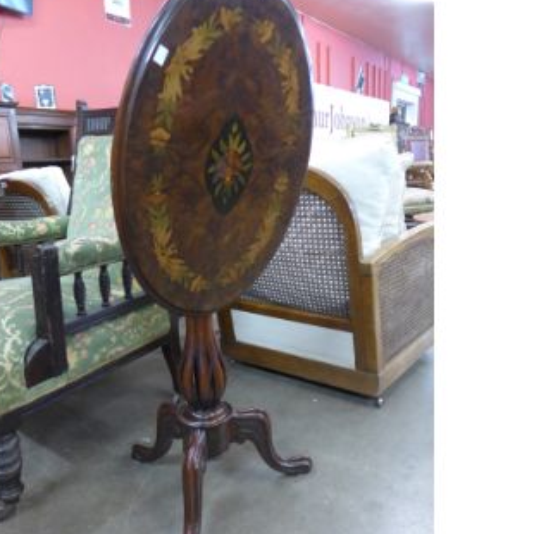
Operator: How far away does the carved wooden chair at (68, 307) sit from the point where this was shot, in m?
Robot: Around 1.301 meters
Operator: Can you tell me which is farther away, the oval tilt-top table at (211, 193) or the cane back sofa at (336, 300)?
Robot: The cane back sofa
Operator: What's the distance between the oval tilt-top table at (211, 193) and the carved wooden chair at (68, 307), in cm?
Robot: Around 51.5 centimeters
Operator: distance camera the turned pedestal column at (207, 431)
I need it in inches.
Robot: Around 44.7 inches
